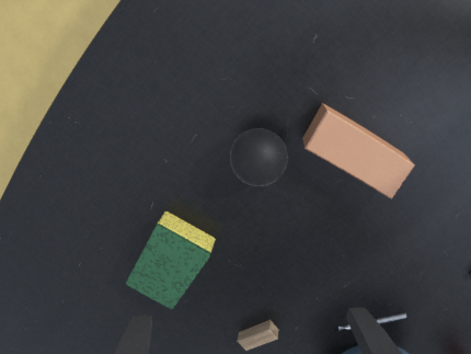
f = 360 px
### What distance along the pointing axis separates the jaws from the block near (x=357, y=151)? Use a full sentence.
Looking down the gripper's axis, the fingertips are behind the block near (x=357, y=151) by 15.8 cm.

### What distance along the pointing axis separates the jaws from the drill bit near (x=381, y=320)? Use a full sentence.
Looking down the gripper's axis, the fingertips are behind the drill bit near (x=381, y=320) by 17.2 cm.

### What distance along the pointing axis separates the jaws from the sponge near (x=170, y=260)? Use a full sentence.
Looking down the gripper's axis, the fingertips are behind the sponge near (x=170, y=260) by 19.8 cm.

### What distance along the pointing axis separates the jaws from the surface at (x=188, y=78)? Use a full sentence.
Looking down the gripper's axis, the fingertips are behind the surface at (x=188, y=78) by 22.3 cm.

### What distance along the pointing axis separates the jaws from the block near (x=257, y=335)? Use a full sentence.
Looking down the gripper's axis, the fingertips are behind the block near (x=257, y=335) by 19.3 cm.

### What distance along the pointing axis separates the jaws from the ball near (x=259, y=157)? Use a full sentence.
Looking down the gripper's axis, the fingertips are behind the ball near (x=259, y=157) by 16.2 cm.

